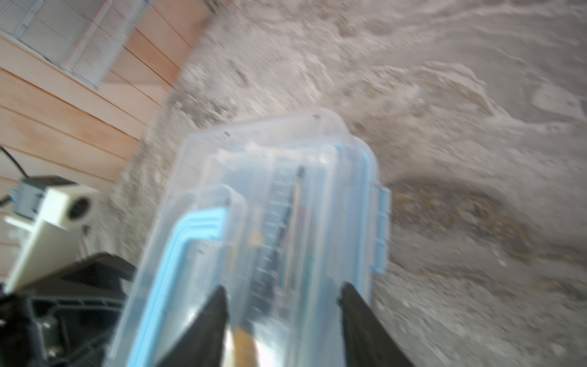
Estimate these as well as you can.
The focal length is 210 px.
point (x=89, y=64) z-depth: 411 mm
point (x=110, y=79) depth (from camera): 541 mm
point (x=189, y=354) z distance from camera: 60 mm
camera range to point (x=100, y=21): 411 mm
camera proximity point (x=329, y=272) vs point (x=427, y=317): point (x=329, y=272)
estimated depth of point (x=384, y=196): 135 mm
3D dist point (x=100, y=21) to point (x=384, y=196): 597 mm
